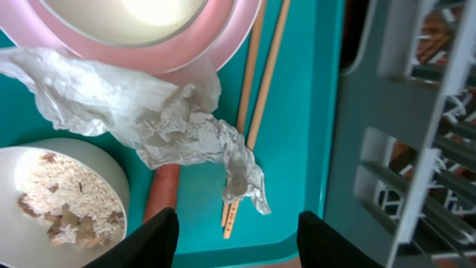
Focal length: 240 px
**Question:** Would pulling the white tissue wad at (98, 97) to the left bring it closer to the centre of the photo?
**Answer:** No

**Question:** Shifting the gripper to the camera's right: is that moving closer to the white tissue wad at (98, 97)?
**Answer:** No

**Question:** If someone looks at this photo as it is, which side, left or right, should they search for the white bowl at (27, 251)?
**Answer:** Left

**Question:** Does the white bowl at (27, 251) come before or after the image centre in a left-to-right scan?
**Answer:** Before

